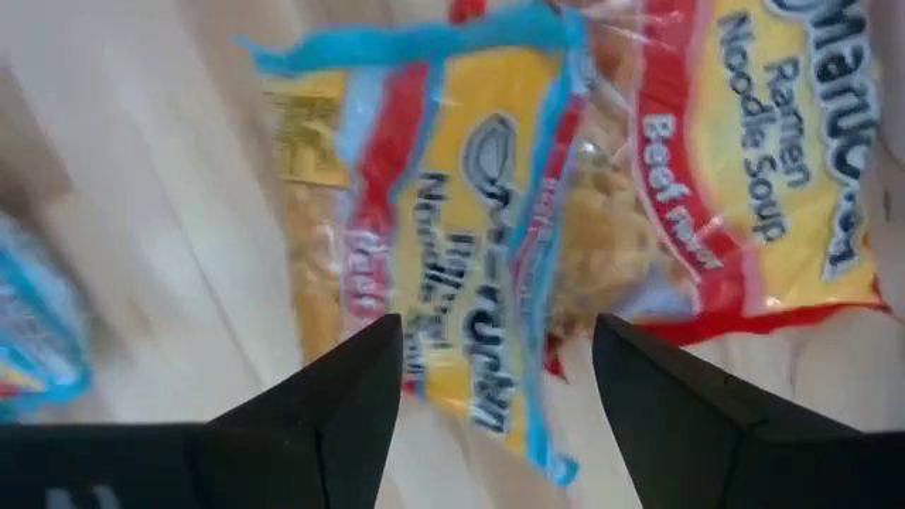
[request] Assuming grippers parked at each side edge of the image and the closer one picks things up, will the right gripper pick up the red-banded beef packet near (x=765, y=184)?
[reply] yes
[request] If the gripper were lined up over the red-banded beef packet near (x=765, y=184) but meant to reach the blue-banded packet near (x=467, y=242), which way should it shift in the image, right or left?
[reply] left
